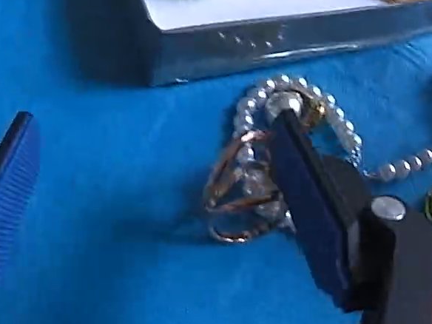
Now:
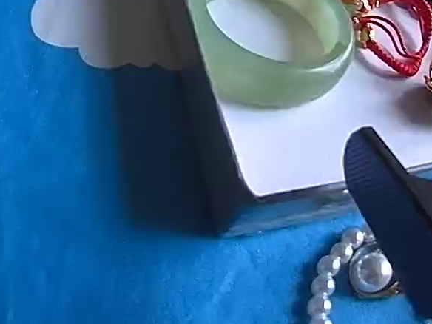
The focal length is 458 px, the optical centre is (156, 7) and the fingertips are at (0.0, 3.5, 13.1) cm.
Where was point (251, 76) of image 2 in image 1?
out of view
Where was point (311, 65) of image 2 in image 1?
out of view
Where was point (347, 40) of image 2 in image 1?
out of view
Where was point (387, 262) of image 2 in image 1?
[294, 100]
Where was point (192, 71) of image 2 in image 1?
out of view
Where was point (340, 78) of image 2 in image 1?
out of view
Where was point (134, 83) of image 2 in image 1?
out of view
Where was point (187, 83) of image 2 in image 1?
out of view
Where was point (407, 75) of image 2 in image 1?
out of view
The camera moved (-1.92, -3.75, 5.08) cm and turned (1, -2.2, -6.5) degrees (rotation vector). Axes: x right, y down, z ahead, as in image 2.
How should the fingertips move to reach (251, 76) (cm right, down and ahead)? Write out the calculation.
Match in image 1: out of view, so can't triangulate
Depth by eye: about 16.3 cm
Right of the camera = (x - centre x) * depth / focal length = (251 - 156) * 16.3 / 458 = 3.4 cm
Down from the camera = (y - centre y) * depth / focal length = (76 - 7) * 16.3 / 458 = 2.5 cm
From the fingertips = (right, down, depth) - fingertips = (3.4, 2.5, 16.3) - (0.0, 3.5, 13.1) = (3.4, -1.0, 3.2) cm
Would the fingertips close on that exact spot? no
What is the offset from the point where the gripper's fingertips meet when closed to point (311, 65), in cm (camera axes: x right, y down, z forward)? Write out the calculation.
Match in image 1: out of view, so can't triangulate
Depth by eye: about 16.5 cm
Right of the camera: about 5.9 cm
Down from the camera: about 2.2 cm
From the fingertips = (right, down, depth) - fingertips = (5.9, 2.2, 16.5) - (0.0, 3.5, 13.1) = (5.9, -1.3, 3.4) cm
Would the fingertips close on that exact spot? no
